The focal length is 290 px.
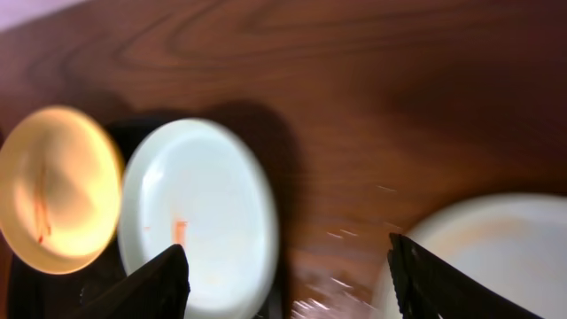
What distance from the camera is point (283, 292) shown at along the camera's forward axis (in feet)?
0.805

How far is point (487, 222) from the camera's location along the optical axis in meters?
0.193

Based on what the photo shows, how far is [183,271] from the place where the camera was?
0.093 m

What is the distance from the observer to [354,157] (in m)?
0.240

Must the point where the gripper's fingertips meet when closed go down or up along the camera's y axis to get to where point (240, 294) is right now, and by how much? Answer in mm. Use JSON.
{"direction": "down", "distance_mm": 82}

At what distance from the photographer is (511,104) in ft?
0.664

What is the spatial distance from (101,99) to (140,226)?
0.615 feet

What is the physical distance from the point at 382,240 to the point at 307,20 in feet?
0.686

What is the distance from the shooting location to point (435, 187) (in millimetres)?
213

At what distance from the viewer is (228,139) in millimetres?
243

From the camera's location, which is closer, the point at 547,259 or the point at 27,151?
the point at 547,259

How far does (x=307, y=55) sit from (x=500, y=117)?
6.37 inches

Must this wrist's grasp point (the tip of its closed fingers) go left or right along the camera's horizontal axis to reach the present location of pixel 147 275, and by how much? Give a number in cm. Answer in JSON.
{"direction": "left", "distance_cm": 3.3}

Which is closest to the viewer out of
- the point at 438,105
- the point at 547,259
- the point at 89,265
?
the point at 547,259

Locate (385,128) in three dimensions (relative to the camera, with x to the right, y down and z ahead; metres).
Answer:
(0.085, -0.024, 0.233)

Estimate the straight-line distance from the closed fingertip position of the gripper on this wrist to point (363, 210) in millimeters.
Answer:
152

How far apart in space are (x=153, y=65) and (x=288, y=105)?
189 mm

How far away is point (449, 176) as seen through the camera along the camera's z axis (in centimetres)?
21.1

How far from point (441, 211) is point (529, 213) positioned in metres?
0.050

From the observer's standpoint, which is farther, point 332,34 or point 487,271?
point 332,34

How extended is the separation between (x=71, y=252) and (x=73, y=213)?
0.045 m

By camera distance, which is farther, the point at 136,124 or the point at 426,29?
the point at 136,124

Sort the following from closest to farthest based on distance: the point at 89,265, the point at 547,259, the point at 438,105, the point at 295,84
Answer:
the point at 547,259
the point at 438,105
the point at 295,84
the point at 89,265

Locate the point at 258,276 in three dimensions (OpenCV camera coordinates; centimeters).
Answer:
(-1.9, 9.9, 23.9)

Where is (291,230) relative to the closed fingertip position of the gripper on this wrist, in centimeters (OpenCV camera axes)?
(1.0, 2.8, 15.6)

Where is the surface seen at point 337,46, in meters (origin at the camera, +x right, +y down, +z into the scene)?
(0.052, -0.101, 0.259)

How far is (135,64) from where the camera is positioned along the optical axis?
0.358m
